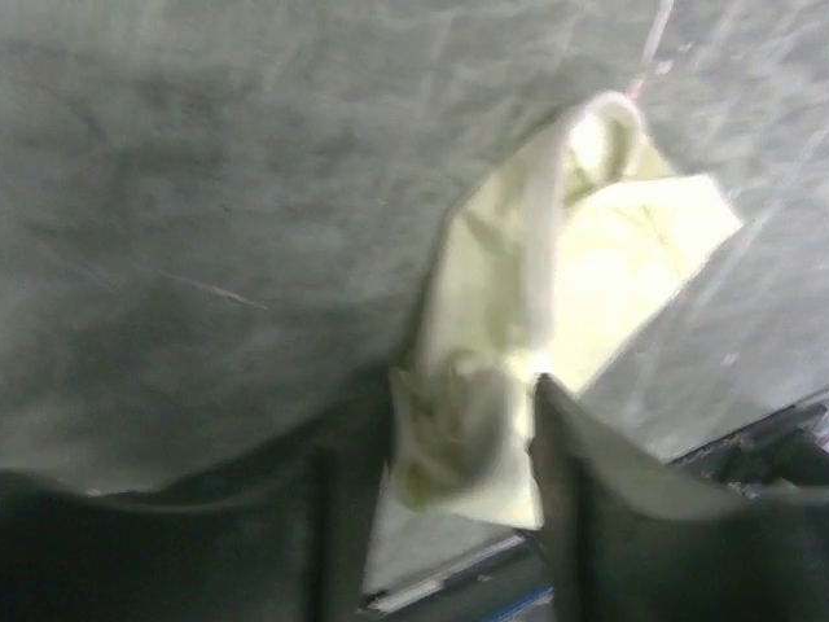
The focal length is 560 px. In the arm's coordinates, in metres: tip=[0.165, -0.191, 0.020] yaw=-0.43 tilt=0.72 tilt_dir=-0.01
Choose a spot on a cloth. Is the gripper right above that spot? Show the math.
Cloth: pixel (586, 232)
Spot straight below the gripper: (457, 380)
Error right in the picture ~ 0.041 m
Error up in the picture ~ 0.033 m
Picture right, in the arm's axes = (cos(yaw), sin(yaw)) = (cos(-0.43), sin(-0.43)) = (0.909, -0.417)
Picture up, in the arm's axes = (-sin(yaw), cos(yaw)) = (0.417, 0.909)
Move = error right * picture right + error up * picture up = 0.041 * (0.909, -0.417) + 0.033 * (0.417, 0.909) = (0.051, 0.013) m
Target = tip + move = (0.165, -0.191) + (0.051, 0.013) = (0.216, -0.178) m
Distance to move = sqrt(0.051**2 + 0.013**2) = 0.053 m
Lined up (within 0.02 m)? 0.053 >= 0.02, so no
